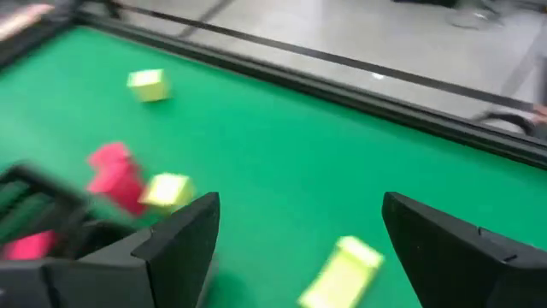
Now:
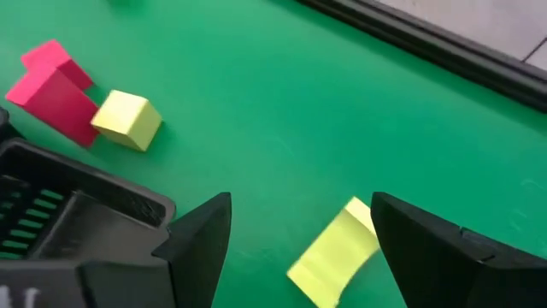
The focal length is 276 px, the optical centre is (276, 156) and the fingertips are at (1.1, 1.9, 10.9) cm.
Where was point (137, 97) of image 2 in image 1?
[181, 176]
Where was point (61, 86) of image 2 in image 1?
[124, 176]
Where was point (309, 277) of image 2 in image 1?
[317, 303]
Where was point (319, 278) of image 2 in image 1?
[325, 303]
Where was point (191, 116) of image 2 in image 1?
[219, 186]
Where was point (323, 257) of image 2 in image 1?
[327, 286]
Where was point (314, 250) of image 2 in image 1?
[319, 281]
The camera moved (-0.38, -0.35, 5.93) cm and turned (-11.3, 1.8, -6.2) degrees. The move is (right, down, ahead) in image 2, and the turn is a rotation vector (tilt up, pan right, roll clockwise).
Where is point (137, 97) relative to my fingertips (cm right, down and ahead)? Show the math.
In image 1: (181, 176)
Lens distortion: small, but the point shifts too little to triangulate reliably
Depth ≈ 19.1 cm
Right of the camera = (x − centre x) × depth / focal length = (137 − 276) × 19.1 / 276 = -9.6 cm
Down from the camera = (y − centre y) × depth / focal length = (97 − 156) × 19.1 / 276 = -4.1 cm
Offset = (right, down, depth) − fingertips = (-9.6, -4.1, 19.1) − (1.1, 1.9, 10.9) = (-10.7, -6.0, 8.2) cm
Would the fingertips close on that exact spot? no
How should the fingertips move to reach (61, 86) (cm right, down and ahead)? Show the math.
In image 1: (124, 176)
Lens distortion: small
Corrected for the turn = (124, 176) rotated by (11.3, -1.8, 6.2) degrees = (112, 104)
Disparity in x = 112 − 61 = 51 px
Pixels from centre = 112 − 276 = -164 px
Depth = (focal length × move right − pixels from centre × move ahead) / disparity = (276 × (-0.38) − (-164) × 5.93) / 51 = (-104.88 − (-972.52)) / 51 = 867.64 / 51 = 17.0 cm
Right of the camera ≈ -13.4 cm
Down from the camera ≈ -4.3 cm
Offset = (right, down, depth) − fingertips = (-13.4, -4.3, 17.0) − (1.1, 1.9, 10.9) = (-14.5, -6.2, 6.1) cm
Would the fingertips close on that exact spot? no
